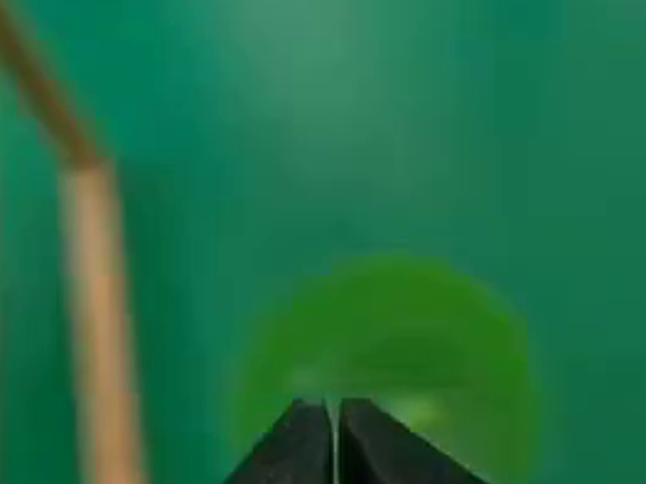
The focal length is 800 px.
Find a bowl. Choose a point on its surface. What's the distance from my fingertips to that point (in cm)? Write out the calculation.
Where the fingertips would meet: at (333, 432), depth ~ 11.0 cm
Bowl: at (389, 364), depth ~ 33.5 cm
Ahead = object depth - fingertip depth = 33.5 - 11.0 = 22.5 cm
Right of the fingertips ~ 4.4 cm
Down from the fingertips ~ 1.1 cm
Straight-line distance = sqrt(ahead**2 + right**2 + down**2) = sqrt(22.5**2 + 4.4**2 + 1.1**2) = 23.0 cm
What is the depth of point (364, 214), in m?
0.379
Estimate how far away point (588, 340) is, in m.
0.327
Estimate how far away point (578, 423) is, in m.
0.312
